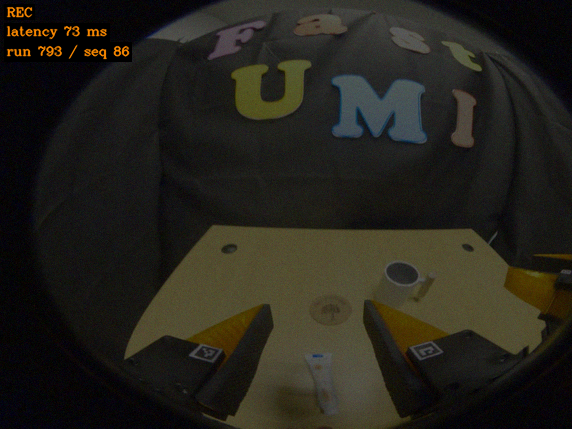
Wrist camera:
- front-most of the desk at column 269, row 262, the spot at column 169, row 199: desk at column 269, row 262
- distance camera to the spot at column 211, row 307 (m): 0.395
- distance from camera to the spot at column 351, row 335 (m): 0.309
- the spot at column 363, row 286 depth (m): 0.450
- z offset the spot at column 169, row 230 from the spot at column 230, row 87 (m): 0.381
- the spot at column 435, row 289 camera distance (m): 0.375
